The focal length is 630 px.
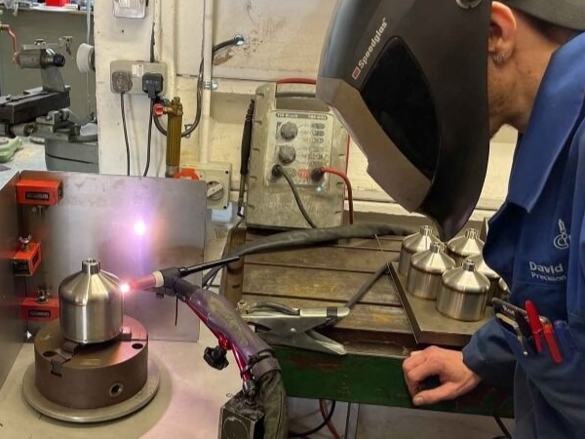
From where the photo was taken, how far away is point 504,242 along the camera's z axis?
828mm

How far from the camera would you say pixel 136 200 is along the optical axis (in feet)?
3.79

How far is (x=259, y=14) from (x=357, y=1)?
1.03 m

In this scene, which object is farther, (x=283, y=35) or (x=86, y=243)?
(x=283, y=35)

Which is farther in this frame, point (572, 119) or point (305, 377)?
point (305, 377)

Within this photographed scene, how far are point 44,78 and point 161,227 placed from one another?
1192 millimetres

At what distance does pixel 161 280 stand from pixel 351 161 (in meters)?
0.93

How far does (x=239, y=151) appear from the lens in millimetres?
1809

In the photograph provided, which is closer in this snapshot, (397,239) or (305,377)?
(305,377)

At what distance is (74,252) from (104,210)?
0.11 meters

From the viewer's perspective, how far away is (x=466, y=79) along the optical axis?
695 mm

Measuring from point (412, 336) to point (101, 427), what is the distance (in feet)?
1.74

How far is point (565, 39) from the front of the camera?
26.7 inches

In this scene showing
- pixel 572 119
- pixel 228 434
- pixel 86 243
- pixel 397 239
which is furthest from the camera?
pixel 397 239

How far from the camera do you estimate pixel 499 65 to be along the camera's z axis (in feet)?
2.29

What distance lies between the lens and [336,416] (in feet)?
5.46

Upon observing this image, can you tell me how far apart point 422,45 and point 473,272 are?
20.3 inches

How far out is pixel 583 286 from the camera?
2.15ft

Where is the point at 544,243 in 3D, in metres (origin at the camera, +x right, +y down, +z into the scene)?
(0.29, 0.03, 0.74)

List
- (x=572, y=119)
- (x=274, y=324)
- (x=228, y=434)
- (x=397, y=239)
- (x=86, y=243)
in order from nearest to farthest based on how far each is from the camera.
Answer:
1. (x=572, y=119)
2. (x=228, y=434)
3. (x=274, y=324)
4. (x=86, y=243)
5. (x=397, y=239)

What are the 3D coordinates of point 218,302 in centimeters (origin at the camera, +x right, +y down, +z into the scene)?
(-11, 13, 93)

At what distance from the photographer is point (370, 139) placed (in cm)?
80

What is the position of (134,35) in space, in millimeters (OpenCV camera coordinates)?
(-422, -490, 1646)
